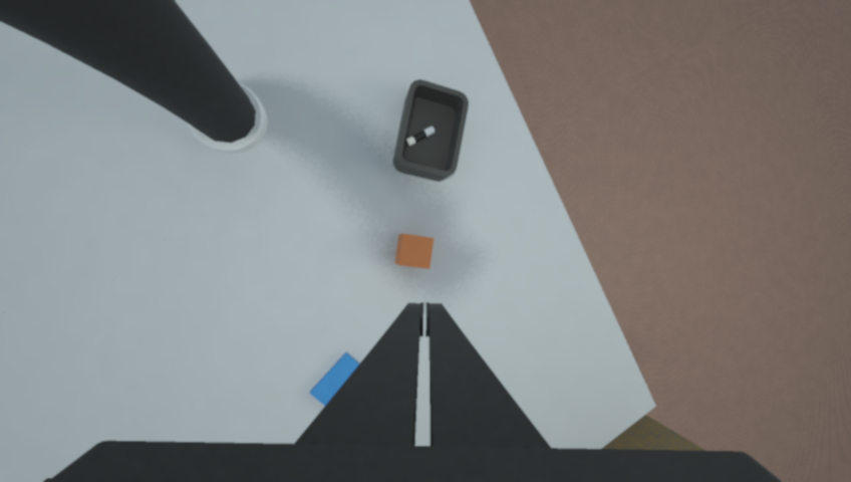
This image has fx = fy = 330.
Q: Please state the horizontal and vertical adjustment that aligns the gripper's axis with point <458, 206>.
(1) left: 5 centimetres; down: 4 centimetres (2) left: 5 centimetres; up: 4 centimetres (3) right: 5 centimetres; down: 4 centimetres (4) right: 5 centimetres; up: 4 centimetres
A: (4)
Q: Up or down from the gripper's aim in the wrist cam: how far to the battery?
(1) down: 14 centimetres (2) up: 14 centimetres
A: (2)
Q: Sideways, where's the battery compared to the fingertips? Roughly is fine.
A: Left: 1 centimetre.
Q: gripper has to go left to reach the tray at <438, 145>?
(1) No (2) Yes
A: (1)
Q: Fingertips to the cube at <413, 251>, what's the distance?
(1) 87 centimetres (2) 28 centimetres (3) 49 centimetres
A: (2)
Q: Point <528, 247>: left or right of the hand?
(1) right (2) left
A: (1)
